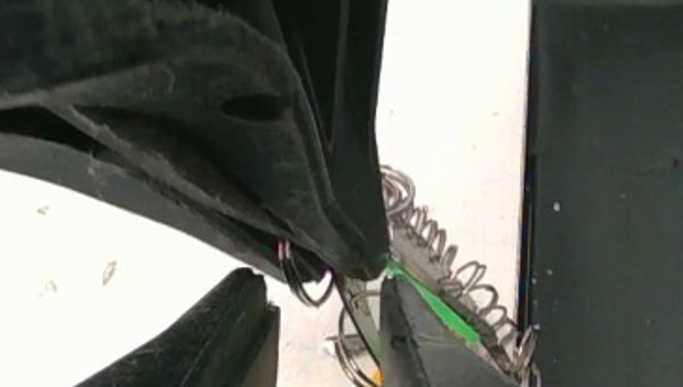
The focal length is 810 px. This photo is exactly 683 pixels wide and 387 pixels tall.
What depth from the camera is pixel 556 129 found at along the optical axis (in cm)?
33.3

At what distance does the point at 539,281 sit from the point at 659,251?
0.046 metres

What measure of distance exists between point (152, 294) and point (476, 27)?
185mm

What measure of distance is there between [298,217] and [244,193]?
0.036ft

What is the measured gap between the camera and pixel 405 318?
114mm

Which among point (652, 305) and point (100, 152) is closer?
point (100, 152)

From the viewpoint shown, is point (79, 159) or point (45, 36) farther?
point (79, 159)

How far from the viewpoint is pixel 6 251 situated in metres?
0.325

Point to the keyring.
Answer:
(362, 339)

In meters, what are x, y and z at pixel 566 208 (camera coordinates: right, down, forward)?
(0.087, 0.006, 0.313)

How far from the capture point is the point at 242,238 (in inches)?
5.08

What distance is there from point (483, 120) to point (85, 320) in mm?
178

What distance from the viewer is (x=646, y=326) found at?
0.284 meters

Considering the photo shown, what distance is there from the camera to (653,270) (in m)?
0.295

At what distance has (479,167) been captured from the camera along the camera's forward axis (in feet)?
1.072

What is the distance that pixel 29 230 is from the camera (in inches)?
12.97

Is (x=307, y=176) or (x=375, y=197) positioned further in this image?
(x=375, y=197)

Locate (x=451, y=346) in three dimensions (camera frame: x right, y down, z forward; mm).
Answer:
(14, 20, 104)

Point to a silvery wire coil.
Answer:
(461, 270)
